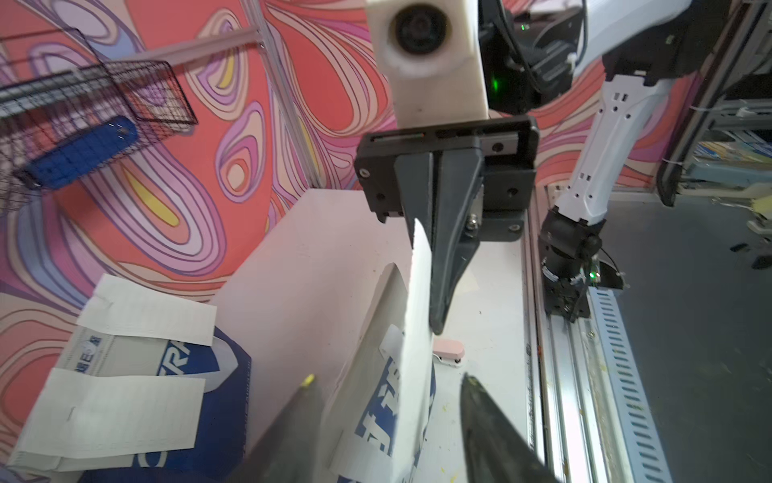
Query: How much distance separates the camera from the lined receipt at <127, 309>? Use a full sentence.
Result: By my estimate, the lined receipt at <127, 309> is 0.340 m from the camera.
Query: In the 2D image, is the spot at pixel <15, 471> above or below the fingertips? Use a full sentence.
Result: The spot at pixel <15, 471> appears below the fingertips in the 2D image.
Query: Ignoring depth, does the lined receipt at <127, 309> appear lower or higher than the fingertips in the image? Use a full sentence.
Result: In the image, the lined receipt at <127, 309> appears higher than the fingertips.
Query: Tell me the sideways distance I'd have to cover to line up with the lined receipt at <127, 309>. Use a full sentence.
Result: The lateral move that lines the hand up with the lined receipt at <127, 309> is 0.328 m to the left.
